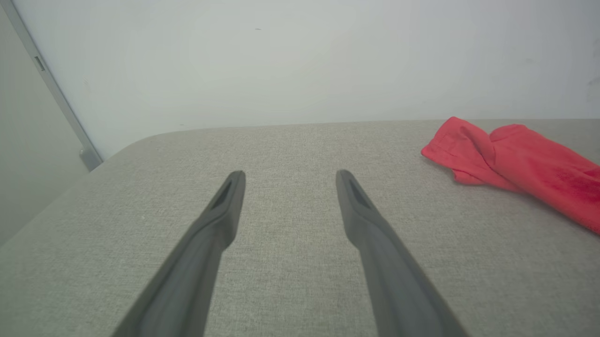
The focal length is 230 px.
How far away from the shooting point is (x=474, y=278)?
0.17 m

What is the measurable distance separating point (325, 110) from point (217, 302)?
21.14 inches

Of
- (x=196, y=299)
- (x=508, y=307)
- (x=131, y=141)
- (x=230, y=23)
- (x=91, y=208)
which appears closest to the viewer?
(x=196, y=299)

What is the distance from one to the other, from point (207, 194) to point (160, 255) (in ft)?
0.27

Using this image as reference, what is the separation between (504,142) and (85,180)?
1.964ft

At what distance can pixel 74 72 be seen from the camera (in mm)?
608

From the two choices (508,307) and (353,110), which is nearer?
(508,307)

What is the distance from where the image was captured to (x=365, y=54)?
0.55m

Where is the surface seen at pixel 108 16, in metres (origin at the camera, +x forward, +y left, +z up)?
(0.526, 0.467, 0.355)

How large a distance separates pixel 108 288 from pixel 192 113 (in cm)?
55.2

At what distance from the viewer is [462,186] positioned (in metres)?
0.25

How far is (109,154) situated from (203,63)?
0.51 metres

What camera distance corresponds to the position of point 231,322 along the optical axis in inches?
6.47

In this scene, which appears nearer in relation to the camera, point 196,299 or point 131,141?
point 196,299

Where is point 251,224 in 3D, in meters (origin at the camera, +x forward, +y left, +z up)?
(0.233, 0.050, -0.065)

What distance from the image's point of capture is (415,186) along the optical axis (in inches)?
10.23

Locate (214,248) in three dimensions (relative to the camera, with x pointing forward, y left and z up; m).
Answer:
(0.073, 0.027, -0.028)

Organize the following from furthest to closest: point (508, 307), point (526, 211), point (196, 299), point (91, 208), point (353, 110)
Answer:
point (353, 110) > point (91, 208) > point (526, 211) > point (508, 307) > point (196, 299)

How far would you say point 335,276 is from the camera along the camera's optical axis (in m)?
0.18

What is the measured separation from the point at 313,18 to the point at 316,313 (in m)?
0.56

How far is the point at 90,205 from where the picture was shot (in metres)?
0.29

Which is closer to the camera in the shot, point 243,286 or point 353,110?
point 243,286

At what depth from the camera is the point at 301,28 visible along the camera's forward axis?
1.718 feet
